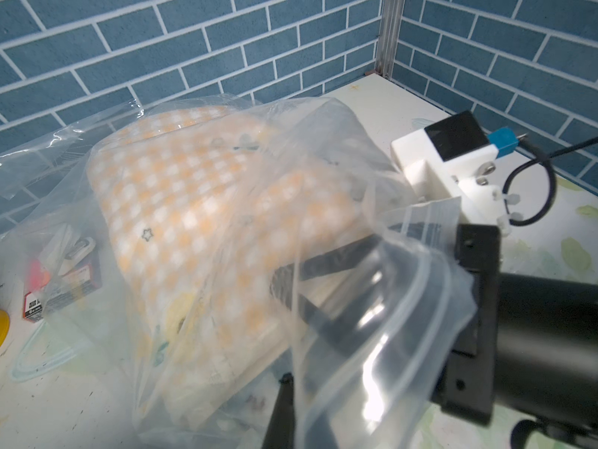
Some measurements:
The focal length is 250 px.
I'd like the distance from the camera to the blanket at pixel [194, 202]. Tell me briefly. Answer: About 25.0 centimetres.
What distance is point [157, 173] from the camera at? Tell me briefly. Answer: Depth: 27.4 centimetres.
At what distance from the camera does point [173, 218] appear? Answer in a sentence. Answer: Point [173, 218] sits about 24.3 centimetres away.
Is the white clip at pixel [80, 252] more in the foreground than point [403, 125]? Write 1 for yes and 0 for no. Answer: 1
How far does the camera sit from point [110, 85]? Tell me briefly. Answer: Roughly 42.1 centimetres.
Depth of point [230, 57] from the viewer? Tell me briefly. Answer: 48.8 centimetres.
How far does the camera sit from point [541, 266]? Tell me briefly. Answer: 32.2 centimetres.
How far away does point [562, 257] sit from the point where this was shot? Answer in a sentence. Answer: It's 32.6 centimetres away.
